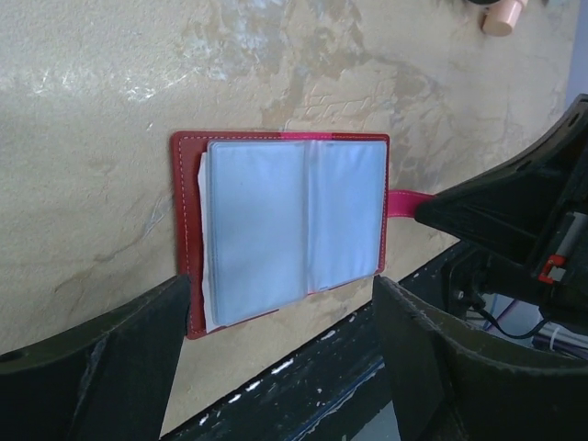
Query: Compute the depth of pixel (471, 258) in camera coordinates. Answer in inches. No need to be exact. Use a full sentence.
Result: The camera sees pixel (471, 258) at a depth of 15 in.
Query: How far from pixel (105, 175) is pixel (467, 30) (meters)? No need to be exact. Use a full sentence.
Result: The straight-line distance between pixel (467, 30) and pixel (105, 175) is 0.32 m.
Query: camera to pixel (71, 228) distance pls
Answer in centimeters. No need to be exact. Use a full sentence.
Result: Pixel (71, 228) lies at roughly 14 cm from the camera.
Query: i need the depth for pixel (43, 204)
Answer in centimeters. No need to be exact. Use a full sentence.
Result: In this image, the depth of pixel (43, 204) is roughly 13 cm.
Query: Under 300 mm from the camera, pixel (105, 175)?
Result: yep
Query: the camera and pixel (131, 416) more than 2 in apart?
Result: yep
